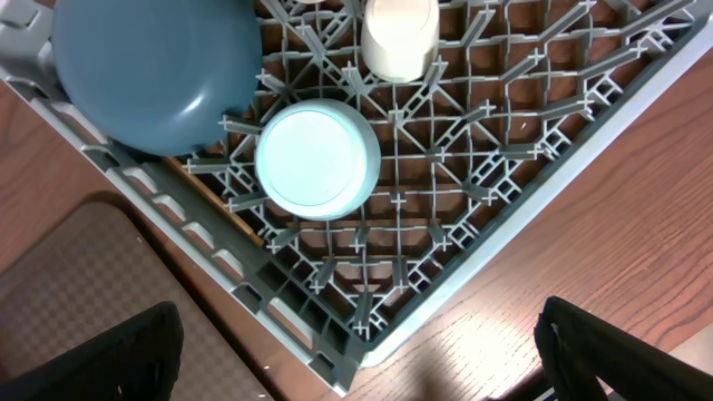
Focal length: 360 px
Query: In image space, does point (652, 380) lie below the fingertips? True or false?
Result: True
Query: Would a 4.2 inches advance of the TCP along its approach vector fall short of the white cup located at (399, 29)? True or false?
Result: True
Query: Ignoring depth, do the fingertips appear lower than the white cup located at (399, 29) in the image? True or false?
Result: True
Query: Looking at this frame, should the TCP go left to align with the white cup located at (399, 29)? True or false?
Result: False
